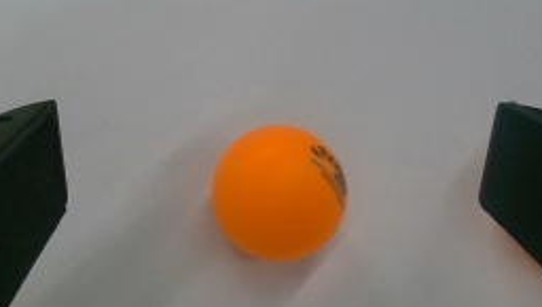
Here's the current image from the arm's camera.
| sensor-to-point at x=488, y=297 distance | 16.7 cm |
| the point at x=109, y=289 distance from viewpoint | 13.5 cm |
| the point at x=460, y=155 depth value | 19.4 cm |
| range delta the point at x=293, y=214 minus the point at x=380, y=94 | -7.0 cm |
